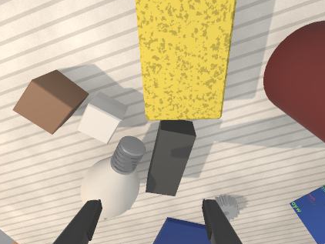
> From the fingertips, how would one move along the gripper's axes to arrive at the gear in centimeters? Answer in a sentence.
The move is 8.9 cm to the right, 9.4 cm down and 6.5 cm forward.
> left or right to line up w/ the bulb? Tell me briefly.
Going by the photo, left.
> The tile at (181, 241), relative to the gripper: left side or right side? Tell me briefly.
Right.
